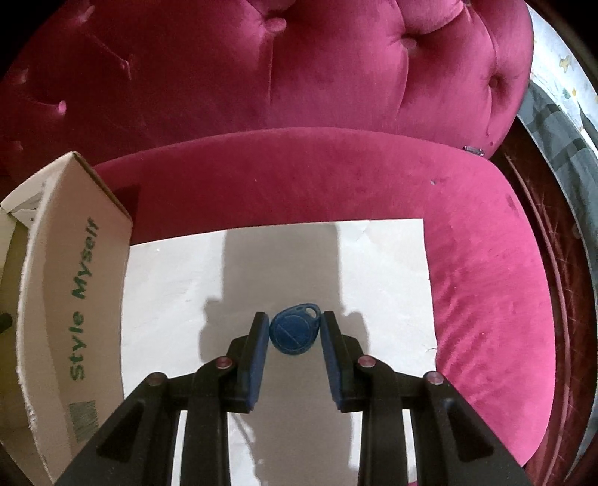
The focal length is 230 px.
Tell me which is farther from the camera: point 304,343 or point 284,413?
point 284,413

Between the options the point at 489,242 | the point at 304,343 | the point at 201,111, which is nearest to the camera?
the point at 304,343

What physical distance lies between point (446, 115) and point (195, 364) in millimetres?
441

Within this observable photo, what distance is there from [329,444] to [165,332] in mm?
161

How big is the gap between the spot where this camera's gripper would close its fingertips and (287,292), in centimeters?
5.0

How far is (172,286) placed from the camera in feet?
0.582

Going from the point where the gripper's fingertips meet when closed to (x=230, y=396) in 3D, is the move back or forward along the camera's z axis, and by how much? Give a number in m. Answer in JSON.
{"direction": "back", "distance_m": 0.067}

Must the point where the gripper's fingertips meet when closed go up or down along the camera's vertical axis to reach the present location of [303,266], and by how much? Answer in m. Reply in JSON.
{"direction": "up", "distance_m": 0.030}

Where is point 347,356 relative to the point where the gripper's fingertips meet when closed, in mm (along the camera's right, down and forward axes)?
(19, 1, -49)

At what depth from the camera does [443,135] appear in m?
0.273

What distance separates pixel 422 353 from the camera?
6.34 inches

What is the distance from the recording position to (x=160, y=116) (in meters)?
0.227

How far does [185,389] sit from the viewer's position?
6.5 cm

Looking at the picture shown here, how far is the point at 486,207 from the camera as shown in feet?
0.738

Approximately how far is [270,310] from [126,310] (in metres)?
0.139

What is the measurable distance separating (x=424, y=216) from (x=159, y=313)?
26.9cm

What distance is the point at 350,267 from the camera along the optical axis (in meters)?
0.186

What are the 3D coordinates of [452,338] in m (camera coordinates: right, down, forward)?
(0.145, 0.074, 0.166)

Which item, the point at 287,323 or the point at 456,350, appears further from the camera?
the point at 456,350

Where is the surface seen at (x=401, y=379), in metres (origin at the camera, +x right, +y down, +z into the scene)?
(0.040, 0.045, 0.070)

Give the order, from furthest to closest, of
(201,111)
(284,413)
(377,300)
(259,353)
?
(201,111) > (377,300) > (284,413) > (259,353)

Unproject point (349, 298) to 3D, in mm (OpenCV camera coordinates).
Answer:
(44, 32, 177)

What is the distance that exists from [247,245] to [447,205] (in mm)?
223

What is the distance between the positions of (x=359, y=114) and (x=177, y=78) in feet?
0.792

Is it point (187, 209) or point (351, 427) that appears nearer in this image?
point (351, 427)

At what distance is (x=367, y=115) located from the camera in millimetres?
259

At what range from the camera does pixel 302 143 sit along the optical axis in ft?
0.819
